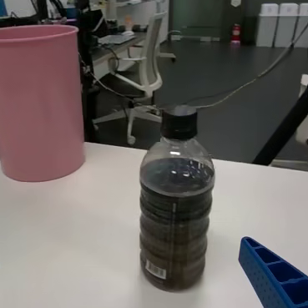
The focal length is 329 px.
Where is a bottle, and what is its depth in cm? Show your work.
Location: (176, 213)
Edge pixels: (139, 198), (212, 198)
Size in pixels = 212 - 139 = 73 px
Physical size ≈ 6.6 cm
Depth = focal length · physical size / size in pixels = 329 · 6.6 / 73 = 29.7 cm
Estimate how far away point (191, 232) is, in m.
0.296
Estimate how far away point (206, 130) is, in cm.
274.2
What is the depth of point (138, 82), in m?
2.558
